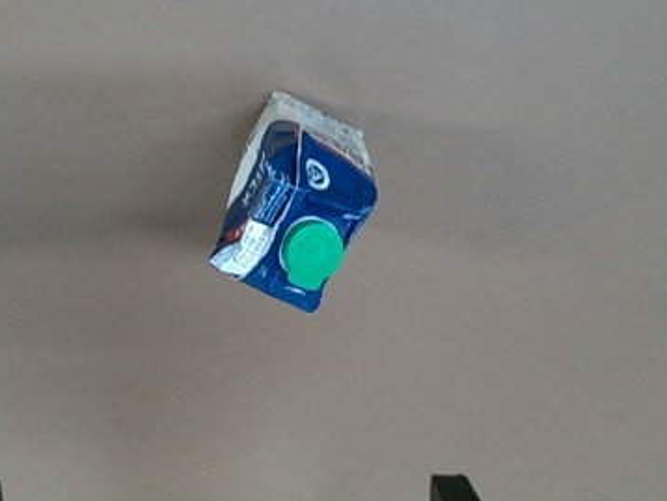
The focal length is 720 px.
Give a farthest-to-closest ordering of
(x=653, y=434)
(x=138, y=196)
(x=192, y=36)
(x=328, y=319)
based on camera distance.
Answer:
1. (x=653, y=434)
2. (x=328, y=319)
3. (x=138, y=196)
4. (x=192, y=36)

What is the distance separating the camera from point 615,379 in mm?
642

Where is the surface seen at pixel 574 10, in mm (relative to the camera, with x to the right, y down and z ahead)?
(174, -175, 534)

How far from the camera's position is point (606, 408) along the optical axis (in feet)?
2.14

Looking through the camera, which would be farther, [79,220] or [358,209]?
[79,220]

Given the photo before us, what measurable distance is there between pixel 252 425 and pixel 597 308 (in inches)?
12.20

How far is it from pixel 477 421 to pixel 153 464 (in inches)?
11.58

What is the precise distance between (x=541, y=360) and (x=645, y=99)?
0.745 feet

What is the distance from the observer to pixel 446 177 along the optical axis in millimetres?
574

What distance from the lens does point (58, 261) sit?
0.58 meters

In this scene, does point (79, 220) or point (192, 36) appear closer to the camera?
point (192, 36)

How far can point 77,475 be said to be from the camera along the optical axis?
655 millimetres

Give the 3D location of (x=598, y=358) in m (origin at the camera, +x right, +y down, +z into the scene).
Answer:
(0.223, 0.091, 0.635)

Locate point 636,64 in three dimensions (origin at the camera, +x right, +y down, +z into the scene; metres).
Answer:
(0.223, -0.139, 0.550)

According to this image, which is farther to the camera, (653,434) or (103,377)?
(653,434)

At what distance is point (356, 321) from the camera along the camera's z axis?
2.011 ft

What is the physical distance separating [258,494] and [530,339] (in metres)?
0.28

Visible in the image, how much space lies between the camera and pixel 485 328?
0.62m

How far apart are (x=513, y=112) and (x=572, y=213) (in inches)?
3.80

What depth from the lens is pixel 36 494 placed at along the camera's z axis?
2.169 ft

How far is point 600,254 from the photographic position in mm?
602

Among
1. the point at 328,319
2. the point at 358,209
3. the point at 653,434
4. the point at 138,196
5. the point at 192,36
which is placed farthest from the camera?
the point at 653,434

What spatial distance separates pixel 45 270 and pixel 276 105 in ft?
0.82
